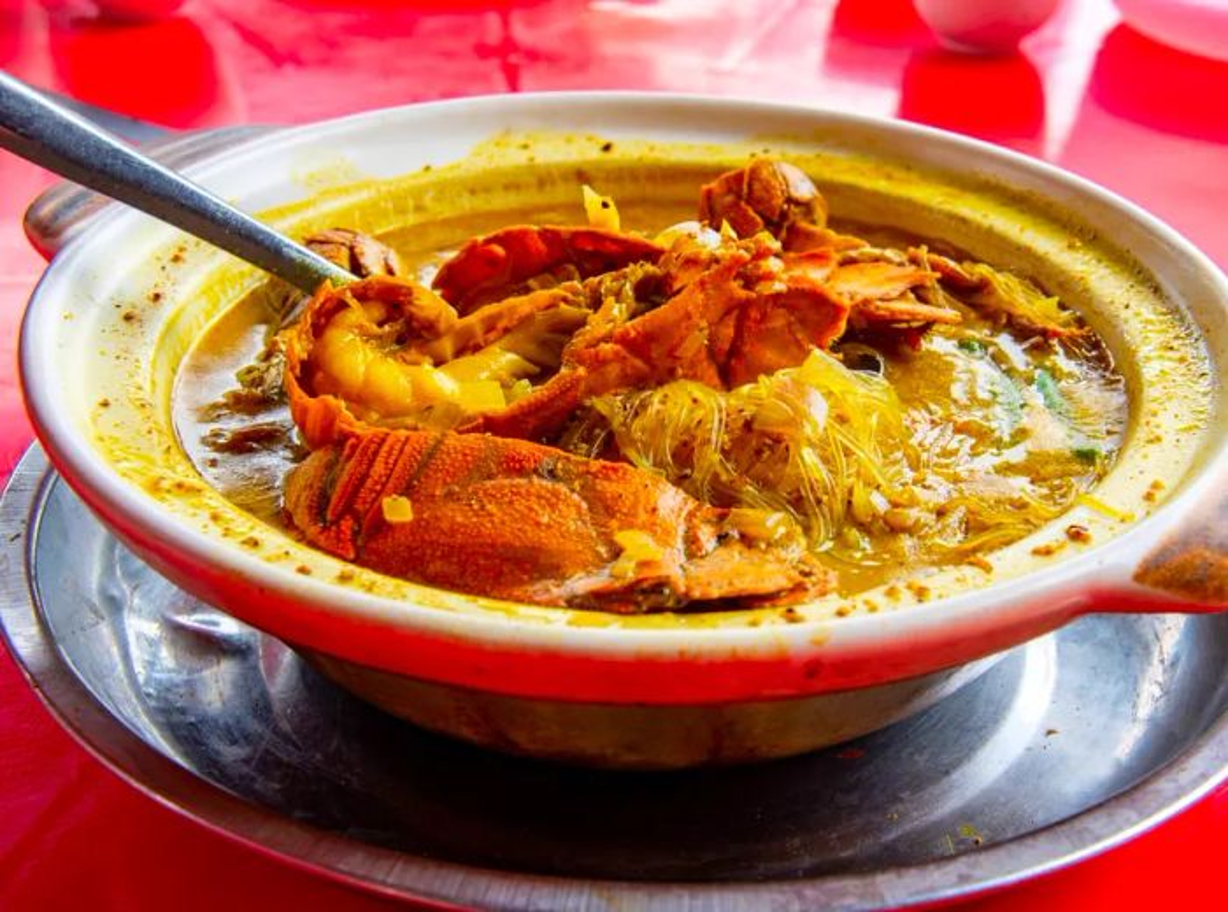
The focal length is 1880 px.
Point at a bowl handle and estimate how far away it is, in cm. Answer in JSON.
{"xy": [86, 204], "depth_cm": 40.8}
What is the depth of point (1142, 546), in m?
0.306
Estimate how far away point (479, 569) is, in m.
0.319
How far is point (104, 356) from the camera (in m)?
0.370
